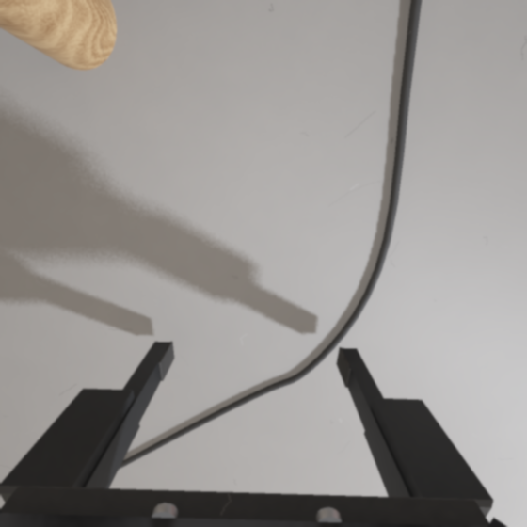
How far do I shift left or right to line up with the point at (355,198)?
A. right 4.4 cm
B. left 4.4 cm
A. right 4.4 cm
State the gripper-frame displacement from the fingertips to the point at (238,261).
A. left 0.8 cm, then down 4.4 cm, then forward 1.0 cm
B. left 0.8 cm, then up 4.4 cm, then forward 1.0 cm
B. left 0.8 cm, then up 4.4 cm, then forward 1.0 cm
The point at (355,198): how far in front of the fingers, along the direction the hand points?
1.2 cm
